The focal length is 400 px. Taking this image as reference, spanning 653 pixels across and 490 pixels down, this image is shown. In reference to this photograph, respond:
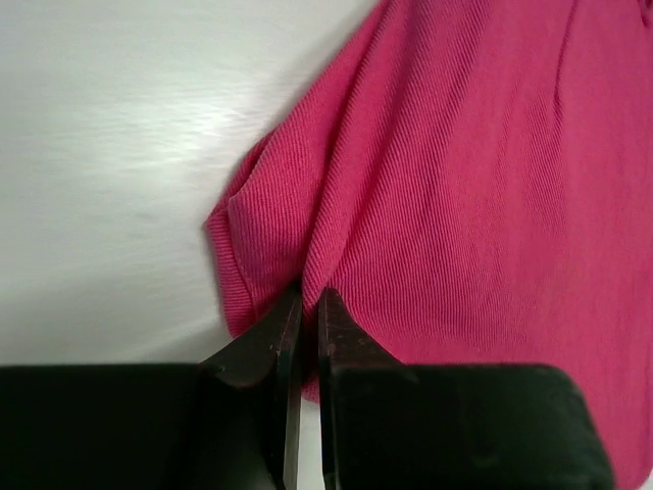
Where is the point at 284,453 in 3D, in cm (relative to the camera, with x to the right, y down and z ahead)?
(-0.8, 3.7, 7.2)

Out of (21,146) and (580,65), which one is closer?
(21,146)

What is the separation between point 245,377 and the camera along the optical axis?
6.8 centimetres

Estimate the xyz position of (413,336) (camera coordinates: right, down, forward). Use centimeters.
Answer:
(3.2, 3.3, 15.2)

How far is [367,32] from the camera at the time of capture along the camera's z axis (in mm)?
153

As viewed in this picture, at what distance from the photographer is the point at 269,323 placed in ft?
0.343

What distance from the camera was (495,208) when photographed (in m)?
0.168

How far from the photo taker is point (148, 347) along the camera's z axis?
134 millimetres

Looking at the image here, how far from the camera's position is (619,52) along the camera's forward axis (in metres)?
0.219

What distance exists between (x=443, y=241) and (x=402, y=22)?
0.086 m

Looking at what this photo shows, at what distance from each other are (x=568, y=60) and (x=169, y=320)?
218 millimetres

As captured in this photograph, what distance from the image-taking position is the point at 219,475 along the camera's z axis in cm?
4.5

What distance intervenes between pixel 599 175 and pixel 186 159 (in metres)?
0.202

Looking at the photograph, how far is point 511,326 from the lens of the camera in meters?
0.174

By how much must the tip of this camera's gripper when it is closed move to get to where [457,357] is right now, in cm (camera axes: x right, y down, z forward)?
(5.9, 2.8, 1.5)

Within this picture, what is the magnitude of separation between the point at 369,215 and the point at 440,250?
3.2cm

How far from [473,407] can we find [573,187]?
7.88 inches

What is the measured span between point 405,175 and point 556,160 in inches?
3.59

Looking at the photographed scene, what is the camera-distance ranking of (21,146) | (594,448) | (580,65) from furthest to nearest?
(580,65)
(21,146)
(594,448)

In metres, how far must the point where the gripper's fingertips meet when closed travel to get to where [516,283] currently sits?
0.091

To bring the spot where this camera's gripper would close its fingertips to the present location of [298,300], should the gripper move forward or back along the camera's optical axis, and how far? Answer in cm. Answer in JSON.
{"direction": "back", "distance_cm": 2.5}

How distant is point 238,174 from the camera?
0.138 metres

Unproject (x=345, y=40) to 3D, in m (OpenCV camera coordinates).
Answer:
(0.007, -0.086, 0.162)

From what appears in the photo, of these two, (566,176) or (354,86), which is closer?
(354,86)

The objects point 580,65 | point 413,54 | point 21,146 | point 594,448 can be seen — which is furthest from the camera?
point 580,65

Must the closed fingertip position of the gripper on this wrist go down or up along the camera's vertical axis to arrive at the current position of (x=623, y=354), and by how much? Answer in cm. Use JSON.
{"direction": "down", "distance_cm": 4.0}
